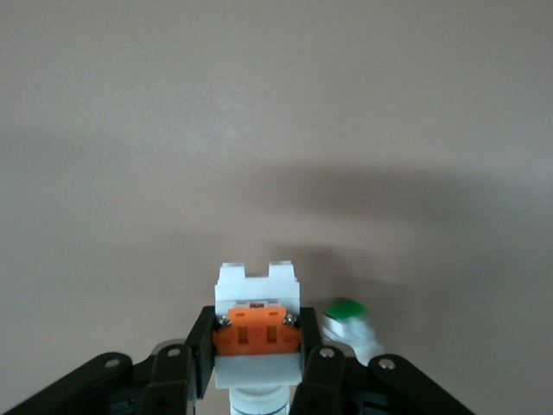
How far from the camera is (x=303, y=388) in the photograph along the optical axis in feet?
0.299

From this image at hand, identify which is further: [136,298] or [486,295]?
[136,298]

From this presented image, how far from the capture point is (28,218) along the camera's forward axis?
24.2 centimetres

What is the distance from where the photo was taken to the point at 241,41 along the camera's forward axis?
0.696ft

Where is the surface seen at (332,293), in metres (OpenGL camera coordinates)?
(0.036, -0.056, -0.229)

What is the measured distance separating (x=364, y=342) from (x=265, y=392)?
84mm

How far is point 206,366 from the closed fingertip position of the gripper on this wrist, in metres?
0.035

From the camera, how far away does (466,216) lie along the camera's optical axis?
8.45 inches

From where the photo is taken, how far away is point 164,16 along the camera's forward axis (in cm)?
21.4

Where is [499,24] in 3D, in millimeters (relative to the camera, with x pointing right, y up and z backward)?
(131, 111, -198)

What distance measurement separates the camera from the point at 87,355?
0.832 ft

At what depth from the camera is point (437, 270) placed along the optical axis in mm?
221

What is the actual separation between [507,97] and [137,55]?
0.774 feet

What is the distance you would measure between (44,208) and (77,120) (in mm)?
69

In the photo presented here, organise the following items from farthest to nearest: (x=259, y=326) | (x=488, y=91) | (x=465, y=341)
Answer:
1. (x=465, y=341)
2. (x=488, y=91)
3. (x=259, y=326)

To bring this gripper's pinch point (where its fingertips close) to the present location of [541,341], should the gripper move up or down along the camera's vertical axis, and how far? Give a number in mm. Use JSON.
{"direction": "down", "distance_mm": 25}

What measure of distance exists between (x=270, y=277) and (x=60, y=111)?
0.191 meters

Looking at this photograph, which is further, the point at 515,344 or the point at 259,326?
the point at 515,344

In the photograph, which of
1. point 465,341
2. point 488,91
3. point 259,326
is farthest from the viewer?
point 465,341

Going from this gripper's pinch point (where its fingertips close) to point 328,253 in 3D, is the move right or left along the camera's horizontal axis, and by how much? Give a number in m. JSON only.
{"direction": "right", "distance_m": 0.044}

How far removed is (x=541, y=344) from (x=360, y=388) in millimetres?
191

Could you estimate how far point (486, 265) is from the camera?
218mm

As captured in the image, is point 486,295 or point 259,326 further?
point 486,295

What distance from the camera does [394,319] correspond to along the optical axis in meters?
0.228

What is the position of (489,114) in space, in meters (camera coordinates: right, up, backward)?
(0.130, 0.060, -0.205)

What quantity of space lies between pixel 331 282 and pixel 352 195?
2.38 inches

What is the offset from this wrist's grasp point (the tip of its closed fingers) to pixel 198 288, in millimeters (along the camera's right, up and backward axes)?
(-47, 8, -73)
